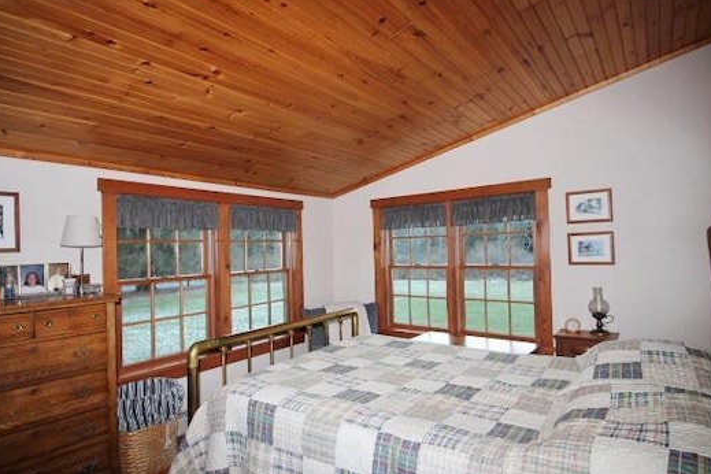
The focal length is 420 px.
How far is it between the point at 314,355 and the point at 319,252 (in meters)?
2.56

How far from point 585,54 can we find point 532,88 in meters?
0.42

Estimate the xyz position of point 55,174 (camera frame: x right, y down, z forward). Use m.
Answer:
(-1.98, -0.41, 2.67)

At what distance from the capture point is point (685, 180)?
3.44m

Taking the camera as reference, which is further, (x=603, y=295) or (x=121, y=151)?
(x=603, y=295)

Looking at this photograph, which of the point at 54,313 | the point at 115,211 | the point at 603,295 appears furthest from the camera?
the point at 603,295

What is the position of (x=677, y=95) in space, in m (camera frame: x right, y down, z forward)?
(2.46, -1.08, 3.49)

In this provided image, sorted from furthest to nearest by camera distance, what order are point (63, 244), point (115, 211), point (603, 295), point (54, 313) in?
1. point (603, 295)
2. point (115, 211)
3. point (63, 244)
4. point (54, 313)

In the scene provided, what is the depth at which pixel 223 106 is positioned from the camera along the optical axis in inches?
102

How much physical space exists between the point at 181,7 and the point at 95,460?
2403 millimetres

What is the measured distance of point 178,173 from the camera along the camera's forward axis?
338 centimetres

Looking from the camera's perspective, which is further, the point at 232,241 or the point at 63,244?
the point at 232,241

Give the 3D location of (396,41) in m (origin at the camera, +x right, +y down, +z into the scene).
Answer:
(0.22, -1.07, 2.40)

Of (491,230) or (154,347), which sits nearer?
(154,347)

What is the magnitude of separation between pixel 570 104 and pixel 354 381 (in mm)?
3217

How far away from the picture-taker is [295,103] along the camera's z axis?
9.13 ft

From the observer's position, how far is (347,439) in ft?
4.83

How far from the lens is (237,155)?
3350mm

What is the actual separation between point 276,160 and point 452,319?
7.80ft

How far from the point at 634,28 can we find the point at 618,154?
3.42 ft

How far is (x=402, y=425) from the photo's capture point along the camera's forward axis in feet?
4.81

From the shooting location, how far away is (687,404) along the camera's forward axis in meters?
1.38

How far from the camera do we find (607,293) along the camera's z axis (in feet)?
12.1
